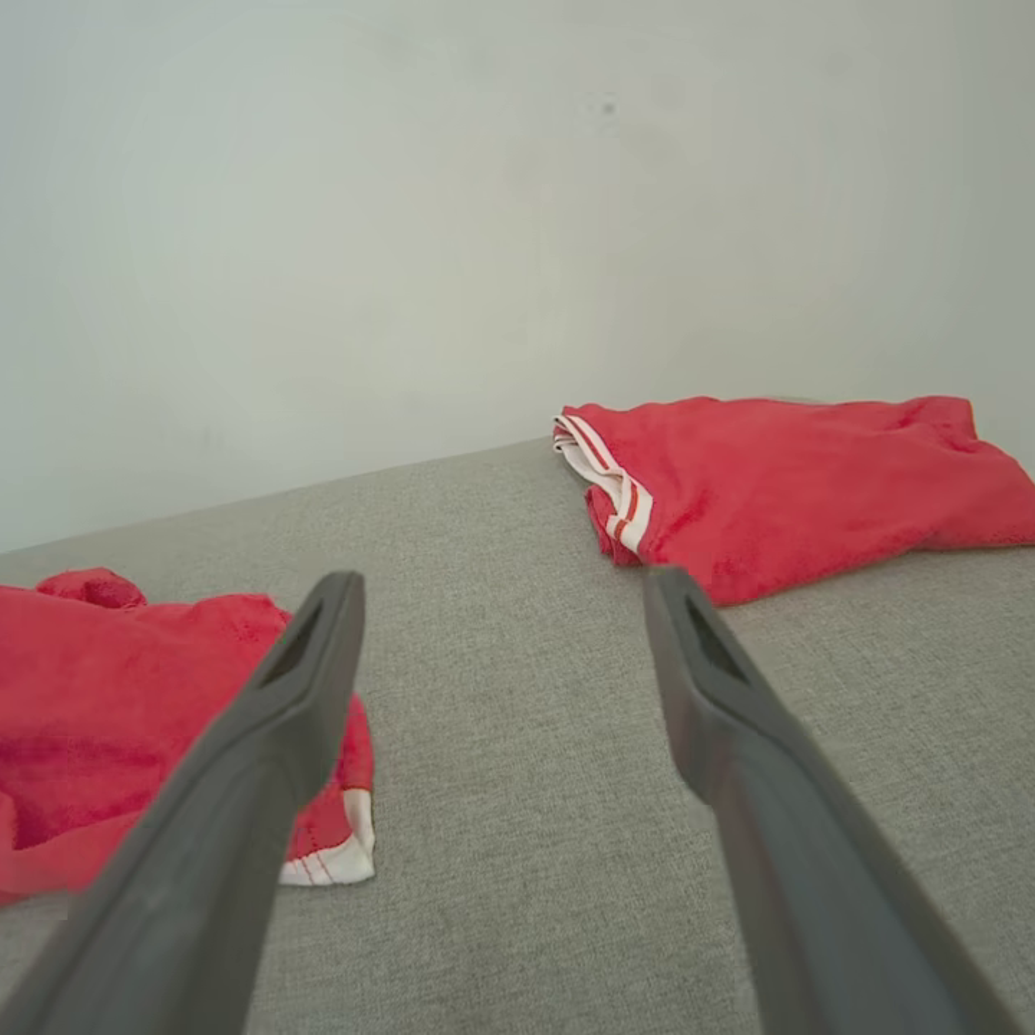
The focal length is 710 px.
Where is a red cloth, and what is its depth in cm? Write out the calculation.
Location: (766, 493)
Endpoints: (590, 509), (1030, 480)
Apparent size = sqrt((1030 - 590)^2 + (509 - 480)^2) = 441 px
True size ≈ 20.7 cm
Depth = focal length * true size / apparent size = 710 * 20.7 / 441 = 33.3 cm
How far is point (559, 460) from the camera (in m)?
0.446
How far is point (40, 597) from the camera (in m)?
0.251
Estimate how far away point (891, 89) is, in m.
0.573
